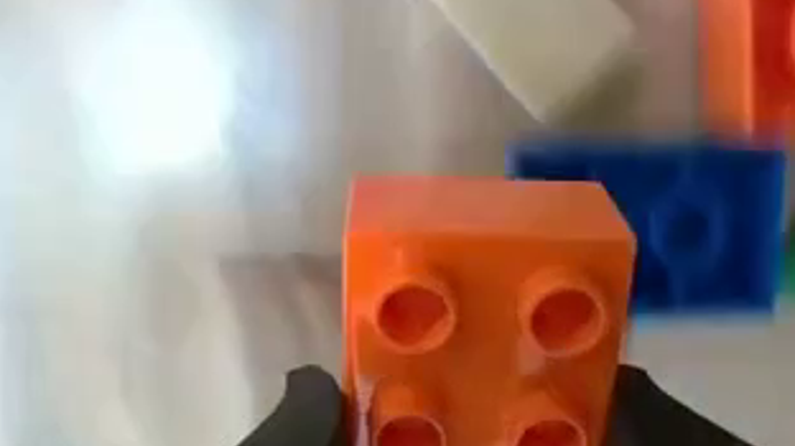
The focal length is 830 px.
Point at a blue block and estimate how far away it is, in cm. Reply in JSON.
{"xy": [696, 194], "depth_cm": 14.4}
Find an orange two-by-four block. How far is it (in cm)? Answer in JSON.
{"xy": [487, 261], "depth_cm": 8.6}
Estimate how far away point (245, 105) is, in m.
0.16
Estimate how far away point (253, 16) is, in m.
0.16
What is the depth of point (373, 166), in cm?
16.3
